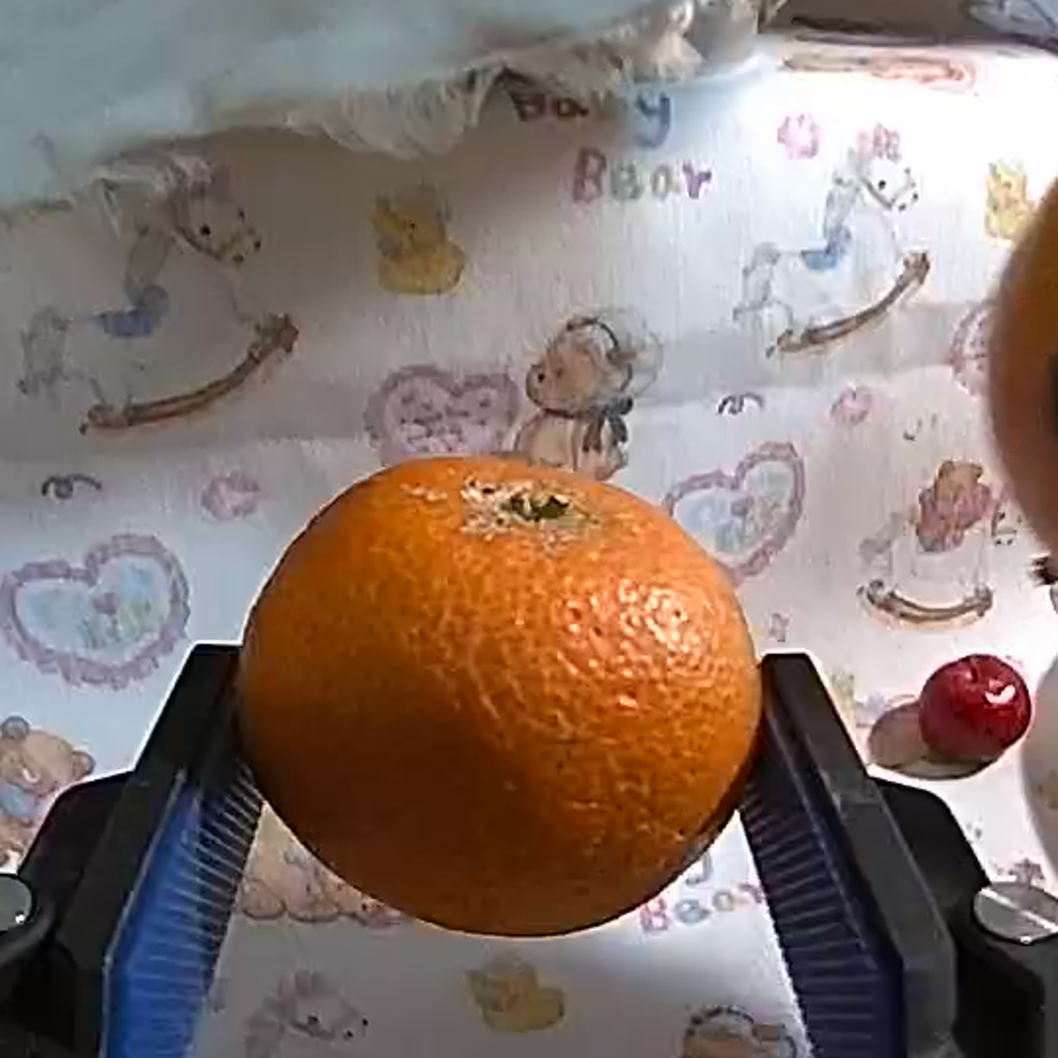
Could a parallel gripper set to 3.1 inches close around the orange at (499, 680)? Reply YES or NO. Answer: YES
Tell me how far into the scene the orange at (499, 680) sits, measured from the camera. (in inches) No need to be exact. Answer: 4 inches
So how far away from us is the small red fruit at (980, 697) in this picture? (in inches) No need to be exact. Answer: 10 inches
